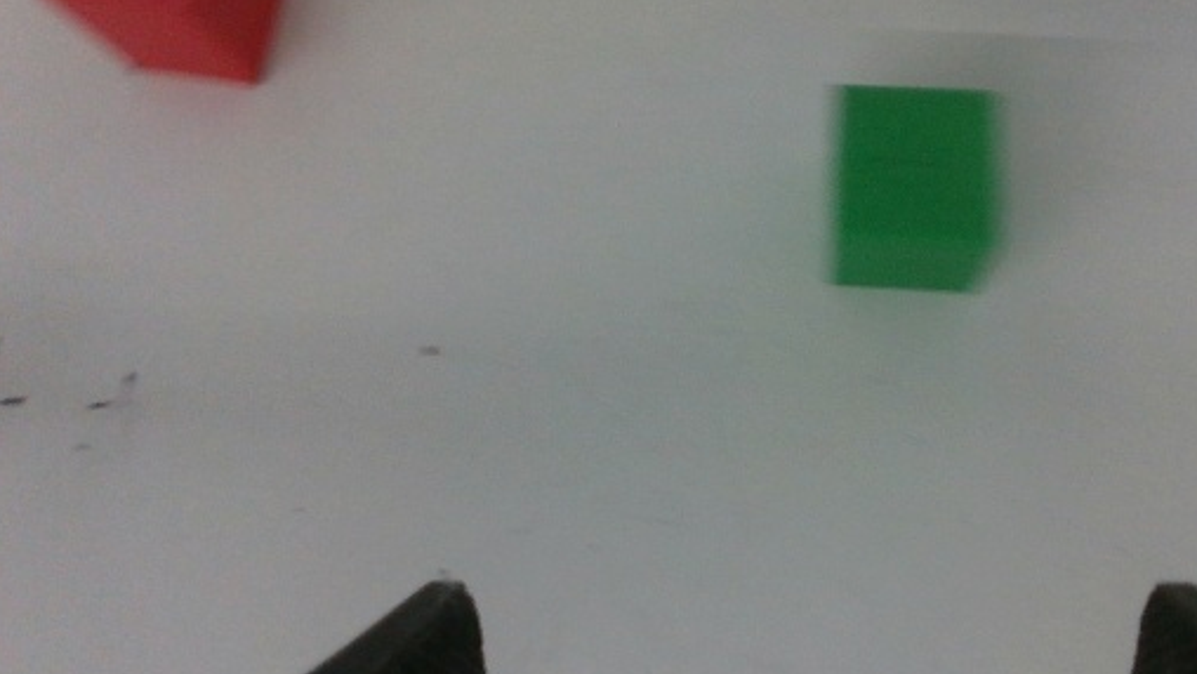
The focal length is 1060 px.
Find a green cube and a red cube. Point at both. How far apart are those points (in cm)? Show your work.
Green cube: at (917, 173), depth ≈ 32.6 cm
Red cube: at (184, 12), depth ≈ 34.7 cm
Offset across the image ≈ 24.1 cm
Depth offset = 34.7 - 32.6 = 2.1 cm
Straight-line distance = sqrt(offset across the image^2 + depth offset^2) = sqrt(24.1^2 + 2.1^2) = 24.2 cm
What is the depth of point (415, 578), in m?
0.354
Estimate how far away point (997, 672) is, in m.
0.341
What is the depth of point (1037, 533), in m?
0.347
